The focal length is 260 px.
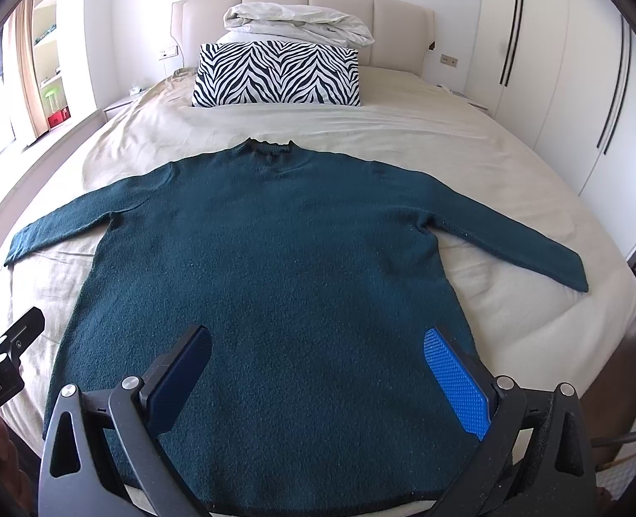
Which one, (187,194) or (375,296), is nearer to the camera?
(375,296)

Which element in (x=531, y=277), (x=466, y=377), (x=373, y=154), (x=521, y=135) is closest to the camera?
(x=466, y=377)

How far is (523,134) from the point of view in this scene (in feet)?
4.194

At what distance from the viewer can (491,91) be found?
4.708 ft

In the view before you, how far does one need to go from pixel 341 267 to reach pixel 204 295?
16.3 cm

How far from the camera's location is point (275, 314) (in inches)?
10.23

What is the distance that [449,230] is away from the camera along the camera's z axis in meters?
0.359

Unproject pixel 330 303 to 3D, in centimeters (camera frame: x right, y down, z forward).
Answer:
(1.3, 4.8, 27.4)

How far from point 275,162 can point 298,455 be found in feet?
1.445

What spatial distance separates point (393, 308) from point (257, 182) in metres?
0.291

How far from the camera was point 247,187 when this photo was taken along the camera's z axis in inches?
15.67

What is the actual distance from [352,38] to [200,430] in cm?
123.2

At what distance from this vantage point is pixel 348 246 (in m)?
0.331

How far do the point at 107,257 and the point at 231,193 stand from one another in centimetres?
22.1

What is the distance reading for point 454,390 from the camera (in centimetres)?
7.5

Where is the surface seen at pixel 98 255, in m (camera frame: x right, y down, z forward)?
(-0.323, -0.003, 0.280)

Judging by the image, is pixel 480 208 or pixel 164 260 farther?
pixel 480 208

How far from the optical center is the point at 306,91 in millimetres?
736

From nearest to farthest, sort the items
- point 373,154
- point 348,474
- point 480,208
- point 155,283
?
point 348,474 → point 155,283 → point 480,208 → point 373,154

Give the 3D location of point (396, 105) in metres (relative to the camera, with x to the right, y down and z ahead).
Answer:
(0.286, -0.552, 0.793)

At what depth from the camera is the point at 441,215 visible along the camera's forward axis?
1.199 ft

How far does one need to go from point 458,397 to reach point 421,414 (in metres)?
0.165

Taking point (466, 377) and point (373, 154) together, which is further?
point (373, 154)
